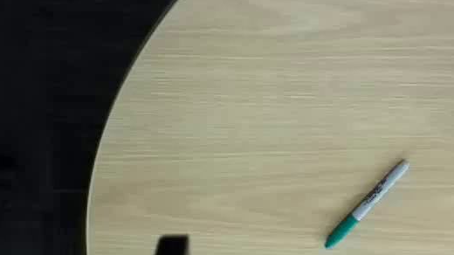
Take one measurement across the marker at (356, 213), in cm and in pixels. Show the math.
Actual size ≈ 13.0 cm
Edge pixels: (325, 247), (406, 162)
Apparent size = √((406 - 325)² + (247 - 162)²) = 117 px
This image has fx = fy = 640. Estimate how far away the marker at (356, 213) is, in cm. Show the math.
Distance from the camera = focal length × actual size / apparent size = 640 × 13.0 / 117 = 71.1 cm
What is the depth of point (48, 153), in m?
1.49
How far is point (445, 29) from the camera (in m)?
0.64
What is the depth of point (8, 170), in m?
1.50
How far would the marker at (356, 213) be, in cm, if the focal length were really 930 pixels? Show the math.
Distance from the camera = focal length × actual size / apparent size = 930 × 13.0 / 117 = 103.3 cm
